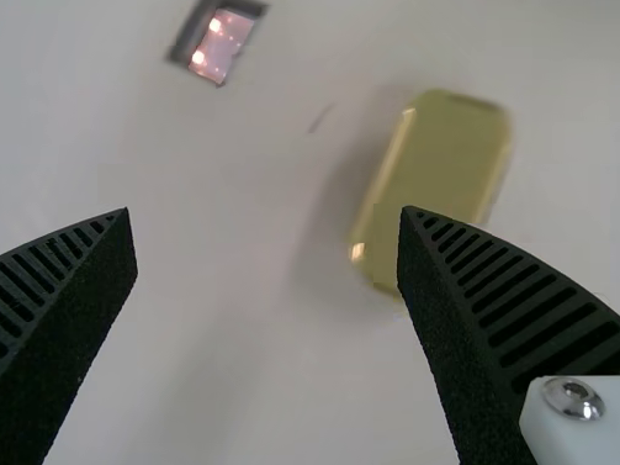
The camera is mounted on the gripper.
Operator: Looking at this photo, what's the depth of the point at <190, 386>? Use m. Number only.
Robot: 0.284
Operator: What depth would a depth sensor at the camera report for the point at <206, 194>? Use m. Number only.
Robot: 0.297
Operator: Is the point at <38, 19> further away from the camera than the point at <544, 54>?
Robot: Yes.
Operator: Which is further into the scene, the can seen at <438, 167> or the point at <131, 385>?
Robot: point at <131, 385>
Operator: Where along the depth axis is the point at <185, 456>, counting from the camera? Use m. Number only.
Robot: 0.279
